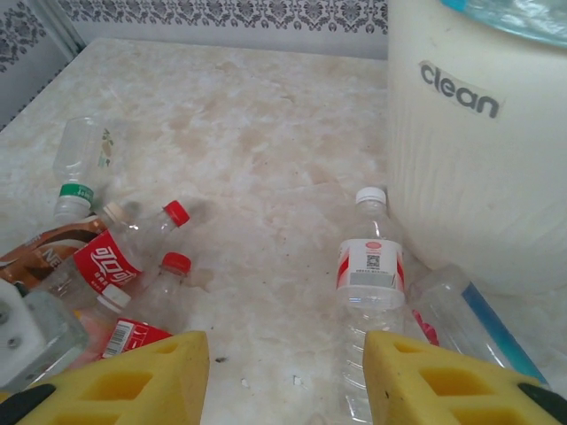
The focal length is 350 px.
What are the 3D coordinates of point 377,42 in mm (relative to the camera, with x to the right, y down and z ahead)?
(149, -274, 548)

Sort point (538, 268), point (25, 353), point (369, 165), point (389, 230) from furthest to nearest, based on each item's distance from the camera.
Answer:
point (369, 165) → point (389, 230) → point (538, 268) → point (25, 353)

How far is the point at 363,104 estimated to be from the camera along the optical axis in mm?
509

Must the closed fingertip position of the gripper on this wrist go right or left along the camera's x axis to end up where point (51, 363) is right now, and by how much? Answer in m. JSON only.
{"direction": "left", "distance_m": 0.127}

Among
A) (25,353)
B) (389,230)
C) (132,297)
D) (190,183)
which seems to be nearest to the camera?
(25,353)

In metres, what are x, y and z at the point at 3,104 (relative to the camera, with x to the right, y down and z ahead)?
(-0.564, -0.224, 0.693)

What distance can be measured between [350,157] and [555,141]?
0.306 m

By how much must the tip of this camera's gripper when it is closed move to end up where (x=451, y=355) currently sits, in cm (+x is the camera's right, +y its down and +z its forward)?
(3.6, -0.5, -1.9)

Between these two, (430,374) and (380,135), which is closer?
(430,374)

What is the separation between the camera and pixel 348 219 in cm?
41.3

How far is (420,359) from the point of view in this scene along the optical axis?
0.073 metres

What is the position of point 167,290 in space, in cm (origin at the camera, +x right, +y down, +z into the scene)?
(-13.4, 8.7, 40.3)

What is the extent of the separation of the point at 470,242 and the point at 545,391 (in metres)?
0.234

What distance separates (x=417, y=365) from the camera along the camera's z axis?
0.232 feet

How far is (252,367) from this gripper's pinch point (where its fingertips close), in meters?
0.276

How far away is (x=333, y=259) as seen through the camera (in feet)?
1.276

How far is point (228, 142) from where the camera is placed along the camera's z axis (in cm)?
51.5

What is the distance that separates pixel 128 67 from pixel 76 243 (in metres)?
0.417

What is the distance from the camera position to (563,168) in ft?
0.561

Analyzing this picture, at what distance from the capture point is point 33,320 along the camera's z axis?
7.08 inches

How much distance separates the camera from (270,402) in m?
0.323

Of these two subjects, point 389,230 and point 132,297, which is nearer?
point 389,230

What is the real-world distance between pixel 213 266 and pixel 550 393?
0.374 m

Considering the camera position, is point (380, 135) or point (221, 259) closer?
point (221, 259)

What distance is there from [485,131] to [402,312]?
0.190 m

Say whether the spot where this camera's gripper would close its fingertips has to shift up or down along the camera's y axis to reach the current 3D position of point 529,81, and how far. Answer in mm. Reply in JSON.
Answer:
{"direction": "up", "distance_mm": 92}

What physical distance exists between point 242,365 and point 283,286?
90 mm
